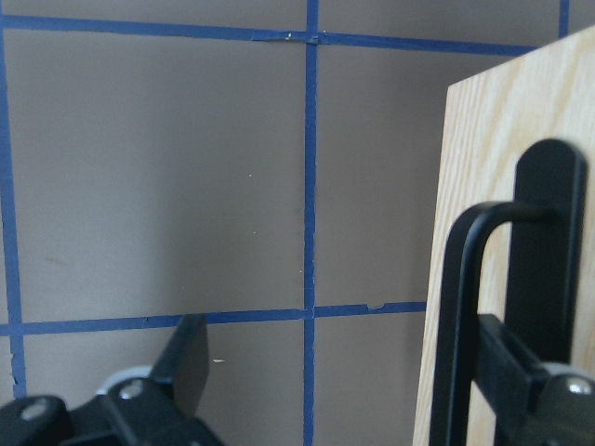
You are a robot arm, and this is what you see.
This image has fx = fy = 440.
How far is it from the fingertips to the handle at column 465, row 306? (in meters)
That's about 0.047m.
